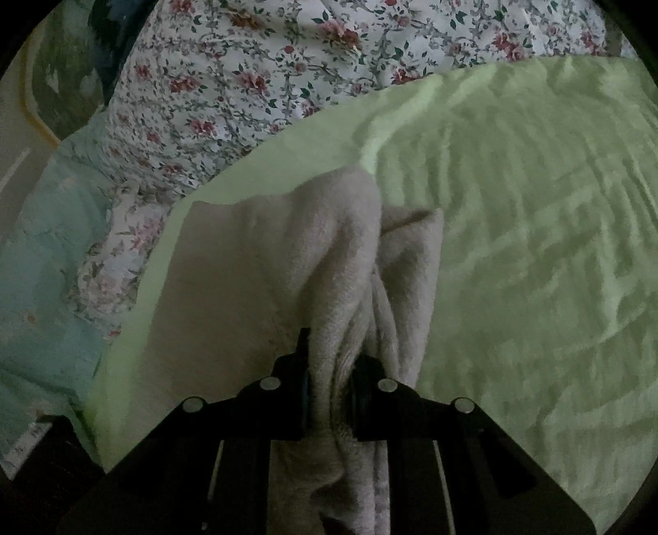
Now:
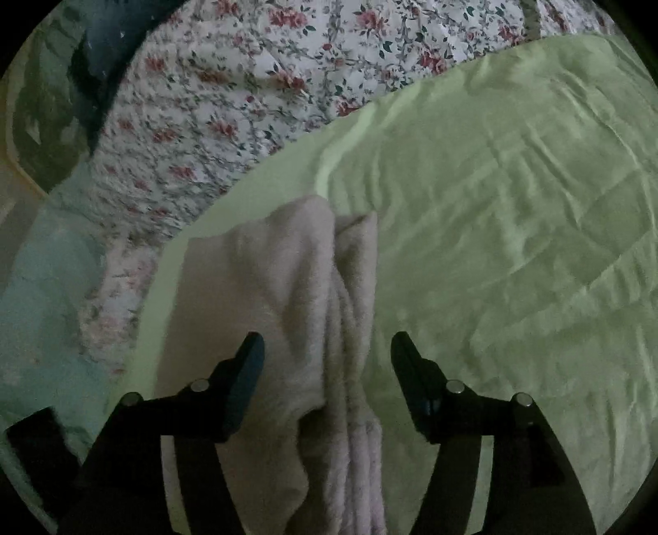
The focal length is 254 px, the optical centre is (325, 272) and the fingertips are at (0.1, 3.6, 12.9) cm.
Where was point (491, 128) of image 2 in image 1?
[592, 141]
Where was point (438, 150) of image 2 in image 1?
[531, 150]
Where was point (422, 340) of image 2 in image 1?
[486, 407]
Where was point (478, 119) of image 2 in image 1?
[576, 126]
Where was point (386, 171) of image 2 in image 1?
[459, 159]
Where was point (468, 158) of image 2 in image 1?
[569, 172]
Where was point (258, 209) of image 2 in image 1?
[286, 178]
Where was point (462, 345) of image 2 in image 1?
[533, 423]
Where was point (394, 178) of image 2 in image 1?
[469, 171]
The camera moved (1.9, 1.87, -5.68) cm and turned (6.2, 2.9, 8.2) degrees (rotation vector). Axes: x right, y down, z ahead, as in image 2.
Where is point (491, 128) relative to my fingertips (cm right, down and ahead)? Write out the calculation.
Same point in image 1: (592, 141)
Lens distortion: too large to triangulate
Estimated depth ≈ 15.6 cm
Right of the camera ≈ 14.2 cm
Down from the camera ≈ -12.3 cm
From the fingertips = (right, down, depth) − fingertips = (14.2, -12.3, 15.6) − (0.1, 3.6, 12.9) = (14.1, -15.9, 2.7) cm
Between the fingers? no
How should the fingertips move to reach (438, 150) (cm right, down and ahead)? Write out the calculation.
Same point in image 1: (531, 150)
Lens distortion: too large to triangulate
Estimated depth ≈ 18.9 cm
Right of the camera ≈ 10.0 cm
Down from the camera ≈ -10.8 cm
From the fingertips = (right, down, depth) − fingertips = (10.0, -10.8, 18.9) − (0.1, 3.6, 12.9) = (9.9, -14.4, 6.0) cm
Between the fingers? no
